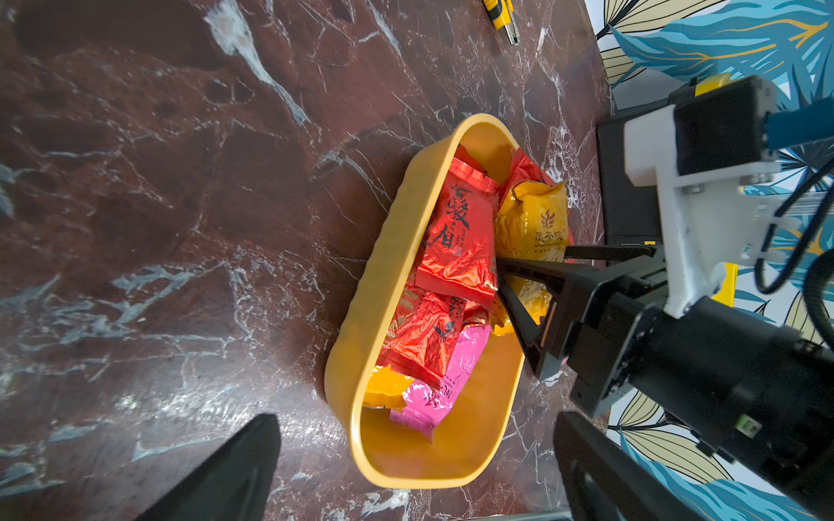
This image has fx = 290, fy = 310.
Input: The orange-yellow sachet @ [533, 225] on the left side of the tool? Reply YES or NO.
Output: NO
Input: From the wrist camera's point of view, how high or low is the orange-yellow sachet @ [533, 225] relative to the gripper's aim?
Output: 1.6 cm up
